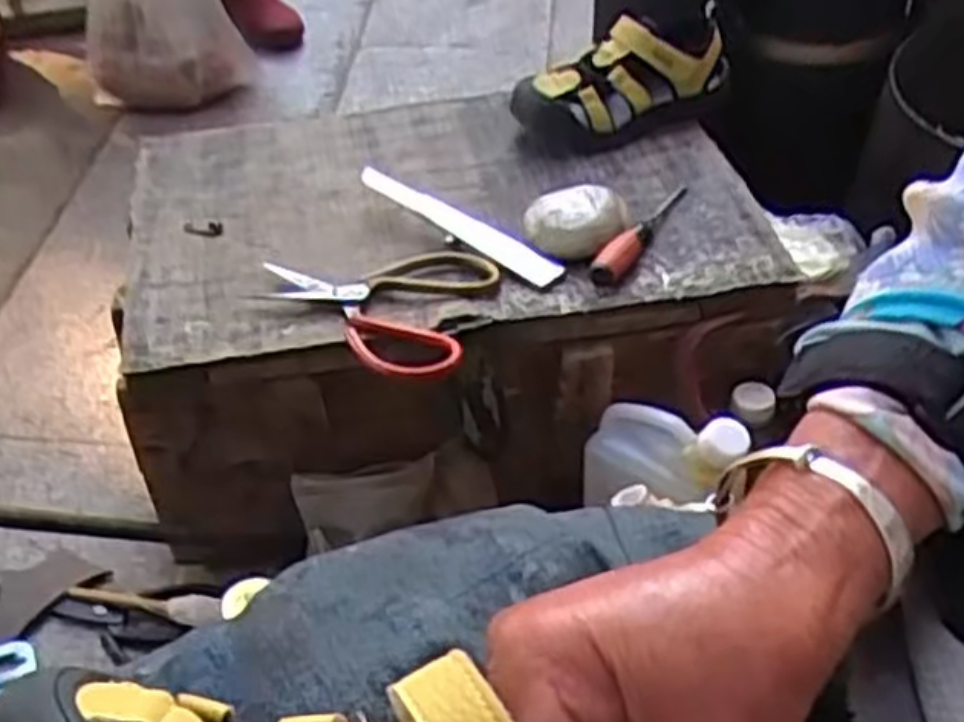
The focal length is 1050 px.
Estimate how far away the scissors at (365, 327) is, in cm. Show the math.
Opposite edges: (266, 296), (501, 278)
Actual span across the line of sight ≈ 16.9 cm
Apparent span = √((501 - 266)² + (296 - 278)²) = 236 px
Distance from the camera = focal length × actual span / apparent span = 1050 × 16.9 / 236 = 75.2 cm
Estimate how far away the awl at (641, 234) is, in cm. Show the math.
Opposite edges: (683, 184), (602, 286)
Actual span across the line of sight ≈ 9.7 cm
Apparent span = √((683 - 602)² + (286 - 184)²) = 130 px
Distance from the camera = focal length × actual span / apparent span = 1050 × 9.7 / 130 = 78.3 cm
